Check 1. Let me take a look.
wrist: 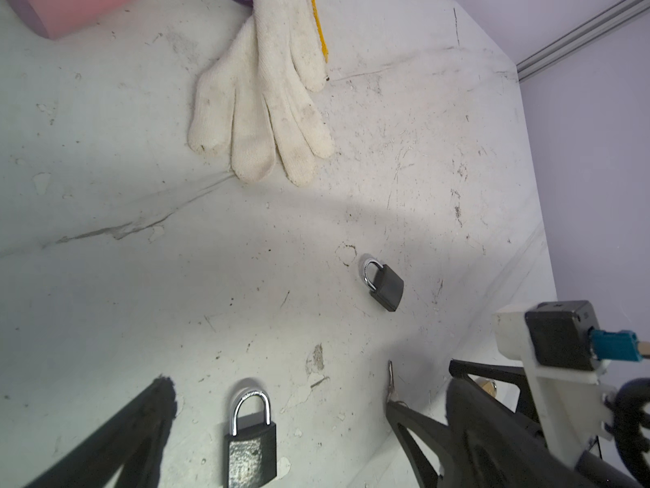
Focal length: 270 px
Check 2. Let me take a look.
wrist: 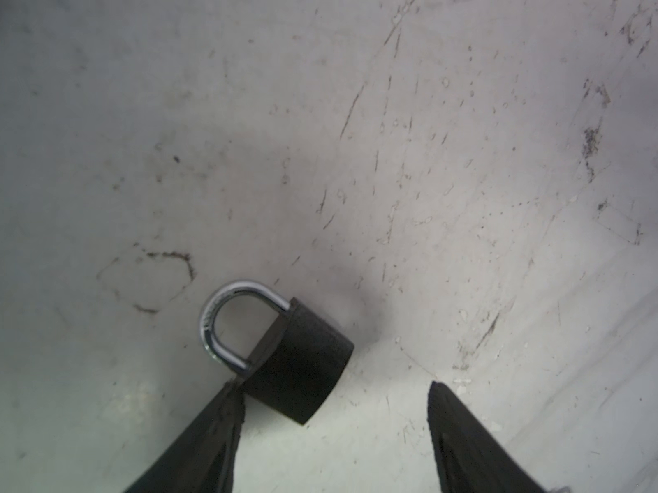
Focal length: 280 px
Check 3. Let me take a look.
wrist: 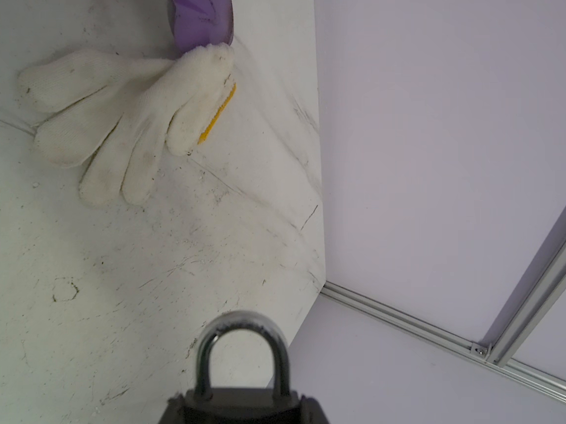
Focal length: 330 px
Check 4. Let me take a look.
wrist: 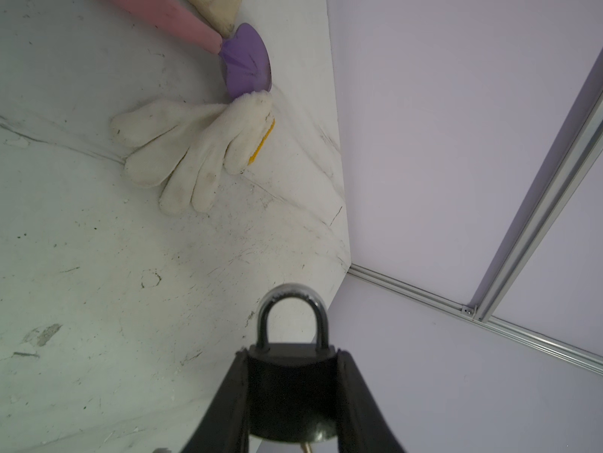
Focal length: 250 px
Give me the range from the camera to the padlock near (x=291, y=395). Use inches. About 3.4 in.
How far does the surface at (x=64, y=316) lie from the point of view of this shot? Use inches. 8.2 in from the camera.
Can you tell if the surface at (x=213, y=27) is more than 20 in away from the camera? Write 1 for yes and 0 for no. 0
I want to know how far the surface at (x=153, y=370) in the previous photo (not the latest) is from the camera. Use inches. The depth is 14.2 in.
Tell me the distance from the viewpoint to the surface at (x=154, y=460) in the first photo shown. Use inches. Close to 3.2 in.
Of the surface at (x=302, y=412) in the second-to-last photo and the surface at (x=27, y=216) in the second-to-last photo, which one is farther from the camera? The surface at (x=27, y=216) in the second-to-last photo is the more distant one.
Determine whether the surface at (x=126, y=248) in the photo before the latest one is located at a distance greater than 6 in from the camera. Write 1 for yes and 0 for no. 1
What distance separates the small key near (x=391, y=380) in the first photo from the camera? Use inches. That's 10.1 in.
